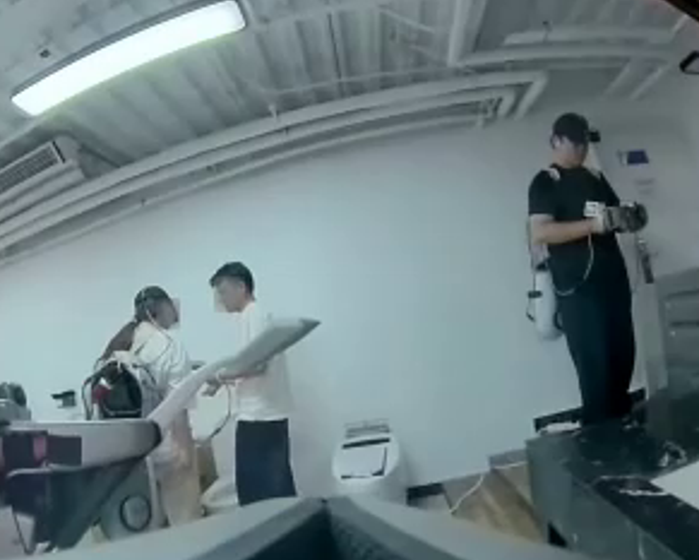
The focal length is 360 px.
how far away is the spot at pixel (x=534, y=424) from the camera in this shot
223 cm
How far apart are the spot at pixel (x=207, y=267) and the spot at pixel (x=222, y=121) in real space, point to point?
109 cm
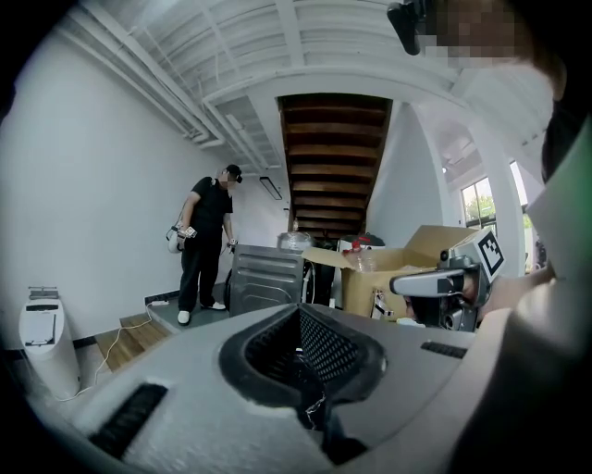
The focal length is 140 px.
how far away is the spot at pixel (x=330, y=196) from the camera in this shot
230 cm
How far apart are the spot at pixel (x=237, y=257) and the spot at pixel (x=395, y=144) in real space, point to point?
213 cm
